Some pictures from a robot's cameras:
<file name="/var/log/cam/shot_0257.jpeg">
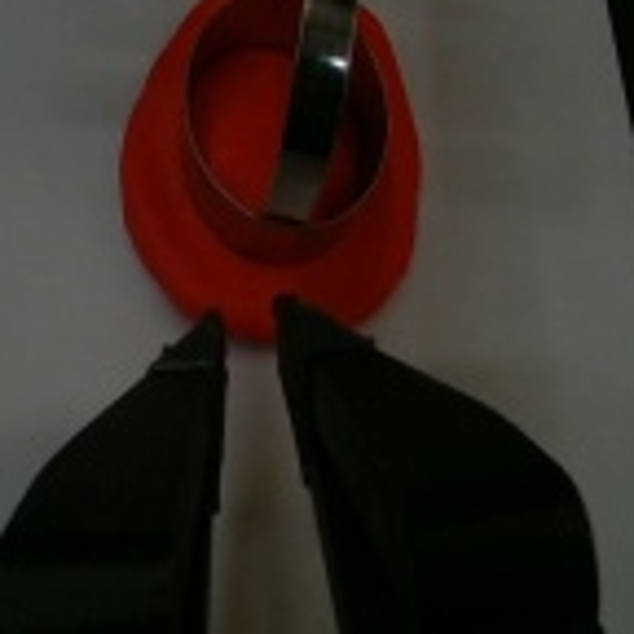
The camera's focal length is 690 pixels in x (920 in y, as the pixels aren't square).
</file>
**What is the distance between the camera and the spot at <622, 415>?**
approx. 0.224 m

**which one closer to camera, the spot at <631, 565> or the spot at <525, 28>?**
the spot at <631, 565>

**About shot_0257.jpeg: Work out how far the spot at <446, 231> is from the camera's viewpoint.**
approx. 0.223 m

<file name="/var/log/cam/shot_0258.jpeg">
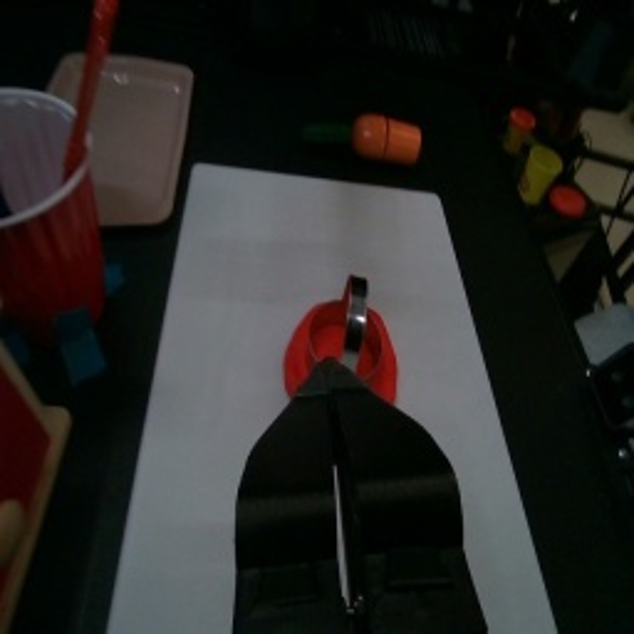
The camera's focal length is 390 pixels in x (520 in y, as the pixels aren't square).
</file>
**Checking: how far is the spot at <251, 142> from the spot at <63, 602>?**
approx. 0.362 m

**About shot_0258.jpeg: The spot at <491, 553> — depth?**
approx. 0.265 m

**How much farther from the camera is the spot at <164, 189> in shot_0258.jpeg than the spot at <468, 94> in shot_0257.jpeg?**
0.148 m

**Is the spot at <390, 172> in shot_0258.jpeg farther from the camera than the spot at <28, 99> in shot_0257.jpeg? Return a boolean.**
true

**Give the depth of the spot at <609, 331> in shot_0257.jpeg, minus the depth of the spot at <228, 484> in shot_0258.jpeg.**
-0.035 m

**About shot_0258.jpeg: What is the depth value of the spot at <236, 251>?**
approx. 0.366 m

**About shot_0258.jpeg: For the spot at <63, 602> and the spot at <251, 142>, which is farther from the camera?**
the spot at <251, 142>

